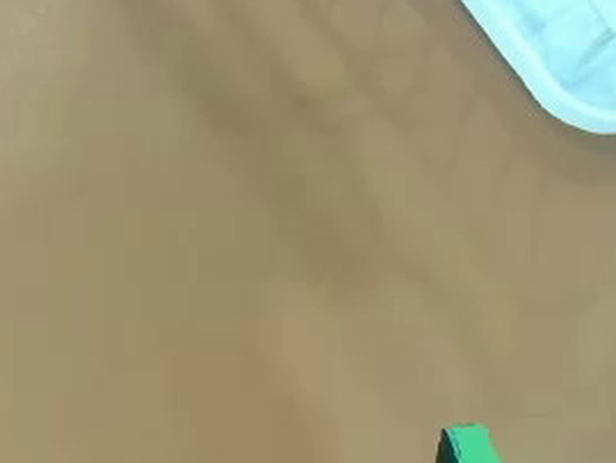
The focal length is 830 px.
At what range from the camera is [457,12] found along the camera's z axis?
306 millimetres

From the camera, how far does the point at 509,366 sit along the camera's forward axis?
0.960 feet

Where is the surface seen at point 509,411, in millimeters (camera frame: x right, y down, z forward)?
(74, 65, 291)

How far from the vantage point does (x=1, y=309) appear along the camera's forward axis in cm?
29.2

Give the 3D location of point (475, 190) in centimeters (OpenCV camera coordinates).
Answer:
(6.2, -1.5, 29.9)

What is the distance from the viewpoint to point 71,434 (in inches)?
11.34

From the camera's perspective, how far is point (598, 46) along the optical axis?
0.972 feet

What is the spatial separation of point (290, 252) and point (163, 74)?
82mm

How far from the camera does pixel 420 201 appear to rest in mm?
298

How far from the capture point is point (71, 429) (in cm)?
28.8

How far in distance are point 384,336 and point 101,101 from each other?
136 mm

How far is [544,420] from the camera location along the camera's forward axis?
29.1 cm

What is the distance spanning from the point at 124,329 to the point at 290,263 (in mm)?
65

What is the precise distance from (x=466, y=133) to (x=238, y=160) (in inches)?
3.33

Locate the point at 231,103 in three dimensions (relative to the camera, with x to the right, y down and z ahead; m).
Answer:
(-0.028, -0.047, 0.301)

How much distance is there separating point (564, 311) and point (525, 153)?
0.195 feet

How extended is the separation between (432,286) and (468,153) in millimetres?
50

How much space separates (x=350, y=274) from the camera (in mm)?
295
